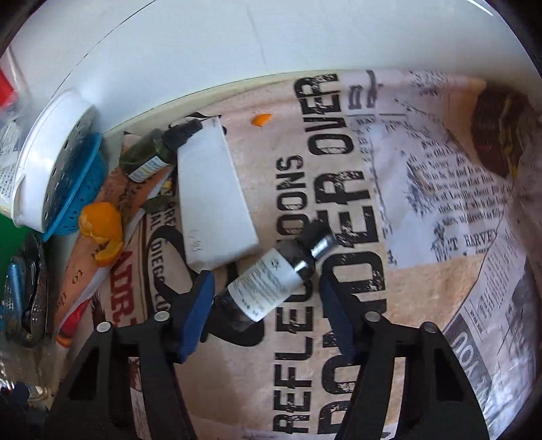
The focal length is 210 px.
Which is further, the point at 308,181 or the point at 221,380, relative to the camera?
the point at 308,181

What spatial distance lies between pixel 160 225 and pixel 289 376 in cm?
14.0

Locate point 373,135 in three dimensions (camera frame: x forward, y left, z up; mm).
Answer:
(142, -88, 72)

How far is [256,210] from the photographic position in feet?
0.449

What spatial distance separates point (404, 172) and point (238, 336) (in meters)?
0.154

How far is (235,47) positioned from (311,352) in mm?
248

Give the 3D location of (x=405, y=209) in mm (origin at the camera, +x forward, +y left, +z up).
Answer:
(113, -91, 9)

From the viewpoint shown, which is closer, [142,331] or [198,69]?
[142,331]

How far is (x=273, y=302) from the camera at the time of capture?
100 millimetres

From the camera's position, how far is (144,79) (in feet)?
0.549

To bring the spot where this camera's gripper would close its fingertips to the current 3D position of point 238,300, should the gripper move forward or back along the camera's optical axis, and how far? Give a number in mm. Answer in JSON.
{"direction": "back", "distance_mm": 30}

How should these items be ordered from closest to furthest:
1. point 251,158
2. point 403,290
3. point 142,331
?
point 142,331
point 403,290
point 251,158

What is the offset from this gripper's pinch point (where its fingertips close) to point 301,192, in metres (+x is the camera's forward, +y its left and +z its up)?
(0.006, -0.023, 0.057)

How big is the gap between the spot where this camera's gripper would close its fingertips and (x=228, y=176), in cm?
7.5

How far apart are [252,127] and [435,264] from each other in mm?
177

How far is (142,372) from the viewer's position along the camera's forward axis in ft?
0.146

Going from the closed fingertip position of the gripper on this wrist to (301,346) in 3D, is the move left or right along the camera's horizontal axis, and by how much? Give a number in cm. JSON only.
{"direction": "right", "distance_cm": 1.8}

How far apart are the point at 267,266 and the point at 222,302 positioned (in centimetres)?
3.1

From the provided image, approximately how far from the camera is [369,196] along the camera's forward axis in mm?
123

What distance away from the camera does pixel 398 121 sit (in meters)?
0.142

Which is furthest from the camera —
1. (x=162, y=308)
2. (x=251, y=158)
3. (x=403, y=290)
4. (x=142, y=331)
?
(x=251, y=158)

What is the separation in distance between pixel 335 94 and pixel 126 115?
0.258m

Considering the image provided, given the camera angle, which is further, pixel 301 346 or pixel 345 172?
pixel 345 172

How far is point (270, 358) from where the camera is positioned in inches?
3.81

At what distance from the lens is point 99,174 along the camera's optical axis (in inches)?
7.23

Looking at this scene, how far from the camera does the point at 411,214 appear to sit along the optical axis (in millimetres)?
111

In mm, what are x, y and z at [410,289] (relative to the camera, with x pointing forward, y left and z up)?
(93, -83, -38)
